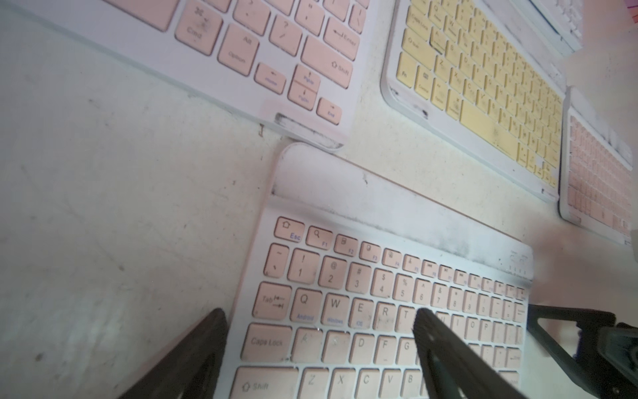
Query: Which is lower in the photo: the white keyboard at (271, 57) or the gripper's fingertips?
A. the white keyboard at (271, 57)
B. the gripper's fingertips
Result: B
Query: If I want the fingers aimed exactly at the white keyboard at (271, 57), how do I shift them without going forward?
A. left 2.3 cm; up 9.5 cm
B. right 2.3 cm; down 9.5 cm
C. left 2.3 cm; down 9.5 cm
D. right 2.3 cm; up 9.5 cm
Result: A
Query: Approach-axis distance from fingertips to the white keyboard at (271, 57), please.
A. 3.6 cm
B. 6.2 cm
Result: B
